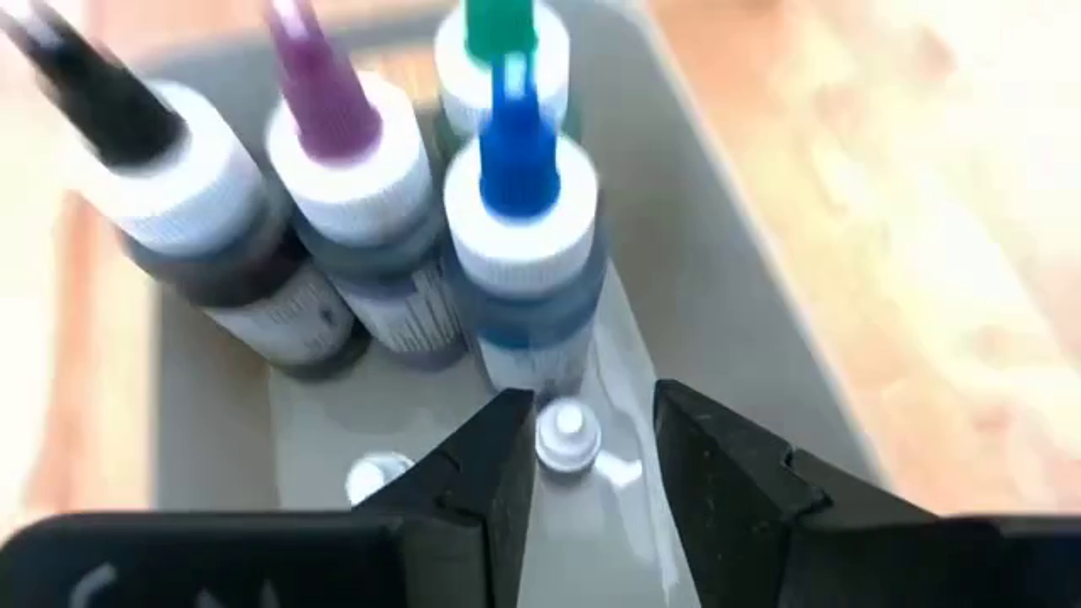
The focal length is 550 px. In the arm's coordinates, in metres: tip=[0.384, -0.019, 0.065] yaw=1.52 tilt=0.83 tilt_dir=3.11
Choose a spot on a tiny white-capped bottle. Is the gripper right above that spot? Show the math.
Tiny white-capped bottle: at (564, 434)
Going straight down, the gripper lands at: (589, 429)
Error right in the picture ≈ -0.006 m
Error up in the picture ≈ -0.002 m
Picture right, in the arm's axes = (cos(yaw), sin(yaw)) = (cos(1.52), sin(1.52)) = (0.051, 0.999)
Picture up, in the arm's axes = (-sin(yaw), cos(yaw)) = (-0.999, 0.051)
Move = error right * picture right + error up * picture up = -0.006 * (0.051, 0.999) + (-0.002) * (-0.999, 0.051) = (0.002, -0.006) m
New position = tip + move = (0.384, -0.019) + (0.002, -0.006) = (0.386, -0.025) m
Length of the move = sqrt(0.002^2 + (-0.006)^2) = 0.006 m
Lined up (within 0.02 m)? 0.006 < 0.02, so yes
